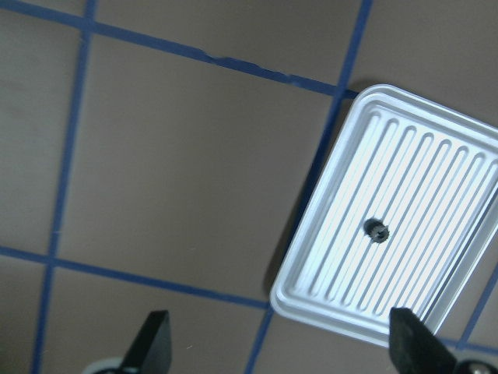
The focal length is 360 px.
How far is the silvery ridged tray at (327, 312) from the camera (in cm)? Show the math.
Actual span ≈ 26.0 cm
Opposite edges: (350, 336), (450, 110)
Apparent span = √((450 − 350)² + (336 − 110)²) = 247 px
Depth = focal length × actual span ÷ apparent span = 360 × 26.0 ÷ 247 = 37.9 cm
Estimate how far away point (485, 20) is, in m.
0.335
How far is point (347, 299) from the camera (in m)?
0.398
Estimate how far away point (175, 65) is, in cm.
32.3
